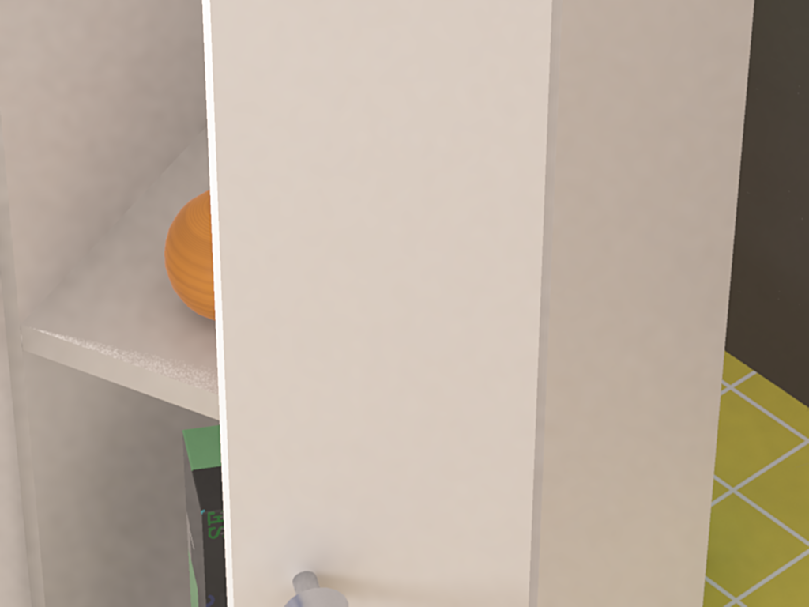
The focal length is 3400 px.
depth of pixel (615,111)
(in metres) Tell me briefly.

1.30 m, roughly.

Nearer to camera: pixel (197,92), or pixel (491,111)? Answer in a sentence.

Pixel (491,111) sits closer.

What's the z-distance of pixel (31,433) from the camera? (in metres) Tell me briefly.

Roughly 1.50 m.

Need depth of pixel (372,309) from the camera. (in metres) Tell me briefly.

1.27 m.

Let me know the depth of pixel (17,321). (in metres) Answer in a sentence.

That's 1.46 m.

